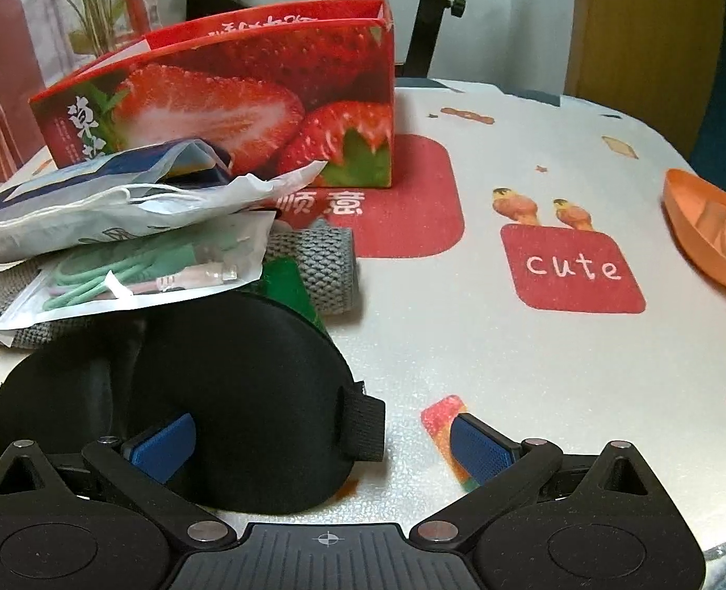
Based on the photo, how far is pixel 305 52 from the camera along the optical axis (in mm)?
211

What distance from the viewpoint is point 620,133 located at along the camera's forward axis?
401 millimetres

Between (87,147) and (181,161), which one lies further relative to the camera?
(87,147)

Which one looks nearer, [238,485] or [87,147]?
[238,485]

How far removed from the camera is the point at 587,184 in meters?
0.299

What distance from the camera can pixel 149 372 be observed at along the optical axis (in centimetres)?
14.1

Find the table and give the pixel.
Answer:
(525, 377)

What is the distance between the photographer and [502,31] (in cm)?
95.7

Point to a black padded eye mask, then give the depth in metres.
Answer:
[216,388], 0.133 metres

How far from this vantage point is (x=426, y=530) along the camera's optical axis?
5.5 centimetres

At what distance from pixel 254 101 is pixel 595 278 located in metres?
0.254

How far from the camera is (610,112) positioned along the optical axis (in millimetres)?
466

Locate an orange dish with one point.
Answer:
(713, 231)

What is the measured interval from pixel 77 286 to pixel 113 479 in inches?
5.12

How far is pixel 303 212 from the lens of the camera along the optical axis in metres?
0.272

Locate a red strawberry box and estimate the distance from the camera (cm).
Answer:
[247, 105], 24.1 cm

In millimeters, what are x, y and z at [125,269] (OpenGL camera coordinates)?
(-106, 13, -153)

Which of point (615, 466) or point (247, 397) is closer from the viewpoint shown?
point (615, 466)

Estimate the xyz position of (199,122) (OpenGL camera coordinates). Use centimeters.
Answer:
(-11.6, 13.0, -25.0)

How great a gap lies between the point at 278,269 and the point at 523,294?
0.458 ft

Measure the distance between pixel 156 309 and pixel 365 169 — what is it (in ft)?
0.610
